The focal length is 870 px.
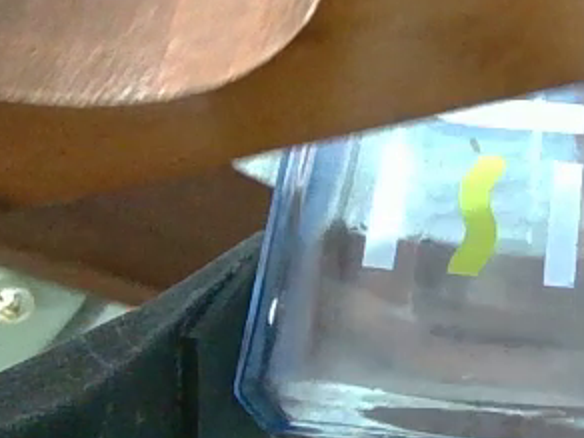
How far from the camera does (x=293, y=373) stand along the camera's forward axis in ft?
0.376

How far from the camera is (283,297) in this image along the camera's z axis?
11.8 centimetres

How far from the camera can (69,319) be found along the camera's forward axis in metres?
0.505

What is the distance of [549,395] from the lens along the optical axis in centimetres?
10.6

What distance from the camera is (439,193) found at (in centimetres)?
11.7

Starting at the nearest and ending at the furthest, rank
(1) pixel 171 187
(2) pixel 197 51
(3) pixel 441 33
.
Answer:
(3) pixel 441 33 → (2) pixel 197 51 → (1) pixel 171 187

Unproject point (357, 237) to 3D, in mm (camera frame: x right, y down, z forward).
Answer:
(9, 2, 118)

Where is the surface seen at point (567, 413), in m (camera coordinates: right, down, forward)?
(0.034, 0.024, 0.105)

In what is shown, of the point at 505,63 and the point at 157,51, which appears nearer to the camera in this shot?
the point at 505,63

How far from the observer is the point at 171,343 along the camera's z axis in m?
0.106

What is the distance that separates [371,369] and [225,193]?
6.8 cm

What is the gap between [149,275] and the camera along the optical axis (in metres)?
0.161

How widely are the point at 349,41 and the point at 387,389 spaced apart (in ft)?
0.159

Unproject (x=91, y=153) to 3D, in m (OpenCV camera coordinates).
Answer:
(-0.024, -0.008, 0.116)

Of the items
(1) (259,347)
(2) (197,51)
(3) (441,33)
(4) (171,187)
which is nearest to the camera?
(3) (441,33)

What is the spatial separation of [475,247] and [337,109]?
1.28 inches

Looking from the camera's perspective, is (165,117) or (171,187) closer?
(165,117)

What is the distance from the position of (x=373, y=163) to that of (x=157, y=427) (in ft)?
0.143

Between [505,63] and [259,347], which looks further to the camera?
[259,347]

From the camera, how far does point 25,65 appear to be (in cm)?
10.6

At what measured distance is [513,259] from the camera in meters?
0.111

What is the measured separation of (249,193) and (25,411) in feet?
0.312
